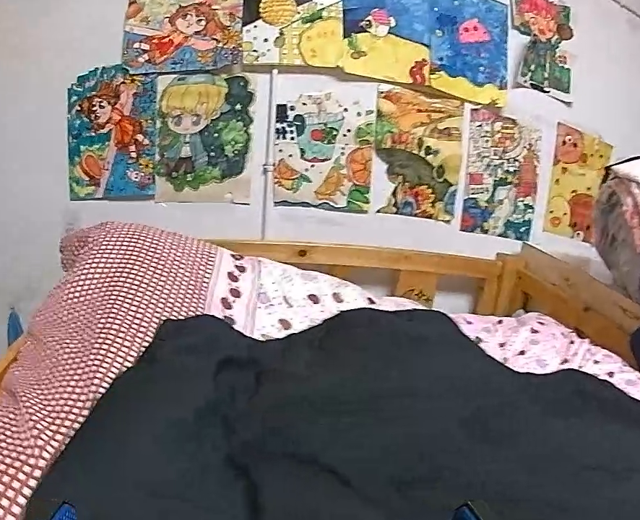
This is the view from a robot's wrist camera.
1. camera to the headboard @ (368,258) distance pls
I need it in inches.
46.7 in
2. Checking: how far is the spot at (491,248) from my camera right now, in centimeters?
128.7 cm
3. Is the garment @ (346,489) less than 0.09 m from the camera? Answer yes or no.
No
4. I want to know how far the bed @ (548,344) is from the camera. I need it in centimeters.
68.9 cm
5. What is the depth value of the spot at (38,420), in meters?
0.287 m
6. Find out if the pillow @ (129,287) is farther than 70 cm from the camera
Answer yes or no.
No
